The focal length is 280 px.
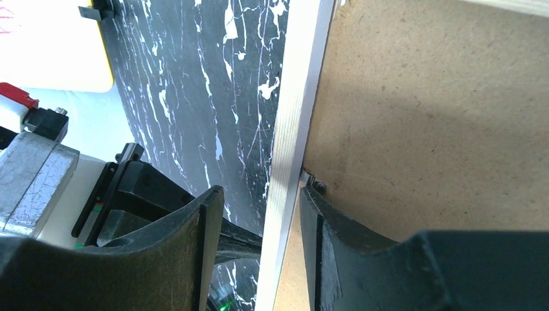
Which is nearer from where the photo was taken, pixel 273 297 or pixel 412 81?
pixel 412 81

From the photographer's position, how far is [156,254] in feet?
0.208

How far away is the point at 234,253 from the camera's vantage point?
212 millimetres

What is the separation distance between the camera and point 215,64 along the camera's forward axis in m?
0.203

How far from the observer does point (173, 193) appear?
19.1 cm

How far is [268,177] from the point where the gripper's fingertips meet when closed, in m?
0.050

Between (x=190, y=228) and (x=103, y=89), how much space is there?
1.441ft

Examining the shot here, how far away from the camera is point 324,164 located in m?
0.145

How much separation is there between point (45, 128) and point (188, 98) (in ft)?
0.475

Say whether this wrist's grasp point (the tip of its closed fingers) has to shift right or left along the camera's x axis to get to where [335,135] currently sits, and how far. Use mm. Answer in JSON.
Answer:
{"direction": "right", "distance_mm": 36}

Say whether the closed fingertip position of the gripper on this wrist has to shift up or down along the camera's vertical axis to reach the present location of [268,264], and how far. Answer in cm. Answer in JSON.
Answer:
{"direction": "down", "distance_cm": 6.3}

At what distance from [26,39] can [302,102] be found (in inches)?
17.38

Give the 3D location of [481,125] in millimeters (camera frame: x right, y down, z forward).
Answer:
(63, -10, 84)

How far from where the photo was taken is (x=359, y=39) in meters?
0.106

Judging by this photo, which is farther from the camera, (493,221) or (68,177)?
(68,177)

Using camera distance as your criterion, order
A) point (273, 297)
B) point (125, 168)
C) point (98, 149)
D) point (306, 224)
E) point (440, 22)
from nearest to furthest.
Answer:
point (440, 22) < point (306, 224) < point (125, 168) < point (273, 297) < point (98, 149)

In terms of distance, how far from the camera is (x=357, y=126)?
0.397ft

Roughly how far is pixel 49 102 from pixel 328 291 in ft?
1.996

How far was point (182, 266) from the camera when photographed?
8.1 cm

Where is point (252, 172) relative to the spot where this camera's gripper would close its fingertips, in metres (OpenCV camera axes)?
(-0.010, -0.007, 0.066)

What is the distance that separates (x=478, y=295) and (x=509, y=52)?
0.243 ft

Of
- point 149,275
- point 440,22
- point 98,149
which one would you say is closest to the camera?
point 149,275

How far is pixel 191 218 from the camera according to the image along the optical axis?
0.095m

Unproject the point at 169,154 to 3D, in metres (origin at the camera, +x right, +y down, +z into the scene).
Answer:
(-0.147, -0.005, 0.389)

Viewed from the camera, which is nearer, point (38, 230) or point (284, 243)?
point (38, 230)

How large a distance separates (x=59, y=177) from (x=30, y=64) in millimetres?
396

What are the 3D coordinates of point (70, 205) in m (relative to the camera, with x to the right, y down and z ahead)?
(-0.120, 0.028, 0.162)
